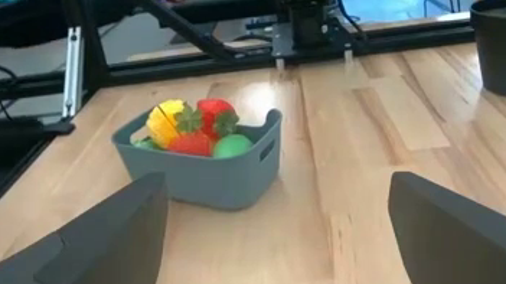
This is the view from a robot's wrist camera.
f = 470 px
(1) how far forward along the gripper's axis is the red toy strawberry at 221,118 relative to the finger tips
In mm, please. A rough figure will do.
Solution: 310mm
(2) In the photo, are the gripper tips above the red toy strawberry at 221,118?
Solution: No
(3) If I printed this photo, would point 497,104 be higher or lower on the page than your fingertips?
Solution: Higher
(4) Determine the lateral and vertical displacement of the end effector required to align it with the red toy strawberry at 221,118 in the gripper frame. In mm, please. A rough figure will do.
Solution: Left: 30mm, down: 108mm
